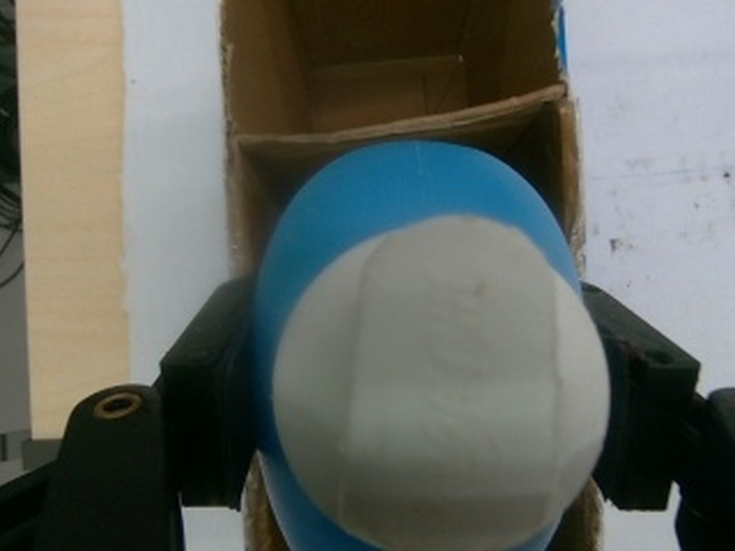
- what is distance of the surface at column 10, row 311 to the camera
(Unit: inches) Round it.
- 43 in
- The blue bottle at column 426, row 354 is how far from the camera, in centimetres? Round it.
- 6 cm
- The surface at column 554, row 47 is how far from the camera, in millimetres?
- 146 mm
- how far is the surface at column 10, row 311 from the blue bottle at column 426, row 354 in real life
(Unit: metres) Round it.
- 1.33 m
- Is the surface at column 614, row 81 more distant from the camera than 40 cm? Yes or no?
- No
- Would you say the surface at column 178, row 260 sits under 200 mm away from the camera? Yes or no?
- No
